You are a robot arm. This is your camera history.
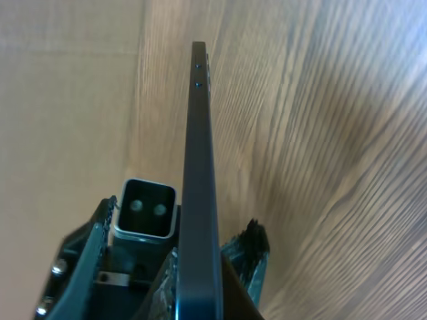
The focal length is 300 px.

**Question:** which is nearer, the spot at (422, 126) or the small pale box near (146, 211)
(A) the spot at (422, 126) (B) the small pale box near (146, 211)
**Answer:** B

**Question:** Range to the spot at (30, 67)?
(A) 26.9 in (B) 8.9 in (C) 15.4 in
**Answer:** C

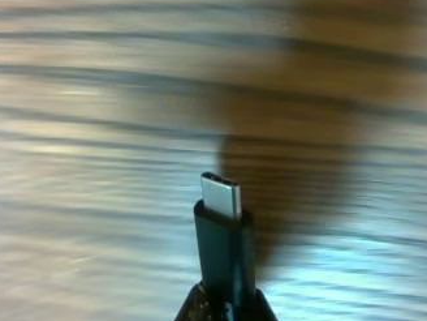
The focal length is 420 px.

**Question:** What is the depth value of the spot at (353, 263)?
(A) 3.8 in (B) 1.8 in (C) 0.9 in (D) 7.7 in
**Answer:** A

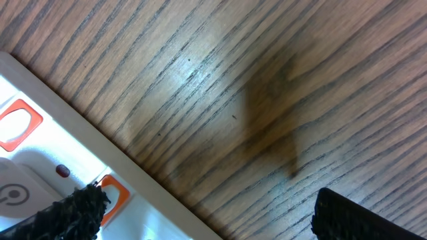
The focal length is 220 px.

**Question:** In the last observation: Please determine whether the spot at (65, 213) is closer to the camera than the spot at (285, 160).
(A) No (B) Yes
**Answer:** B

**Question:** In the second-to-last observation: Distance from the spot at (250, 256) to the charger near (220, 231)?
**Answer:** 0.4 in

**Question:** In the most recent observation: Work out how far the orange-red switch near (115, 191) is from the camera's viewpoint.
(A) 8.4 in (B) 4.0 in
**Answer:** B

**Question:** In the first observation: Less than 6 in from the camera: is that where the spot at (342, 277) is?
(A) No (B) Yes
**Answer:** A

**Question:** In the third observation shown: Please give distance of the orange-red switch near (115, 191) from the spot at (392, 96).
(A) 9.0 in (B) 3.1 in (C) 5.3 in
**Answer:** C

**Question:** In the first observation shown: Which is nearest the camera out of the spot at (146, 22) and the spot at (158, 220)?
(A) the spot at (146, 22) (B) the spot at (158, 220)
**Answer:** B

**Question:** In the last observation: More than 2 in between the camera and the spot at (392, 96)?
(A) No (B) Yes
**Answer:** B

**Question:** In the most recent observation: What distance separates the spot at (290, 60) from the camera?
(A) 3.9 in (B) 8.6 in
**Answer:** A

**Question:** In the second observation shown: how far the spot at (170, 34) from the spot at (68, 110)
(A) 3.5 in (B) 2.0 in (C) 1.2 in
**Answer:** C

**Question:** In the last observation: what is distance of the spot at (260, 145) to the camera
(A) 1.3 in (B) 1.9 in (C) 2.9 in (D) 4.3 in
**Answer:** D

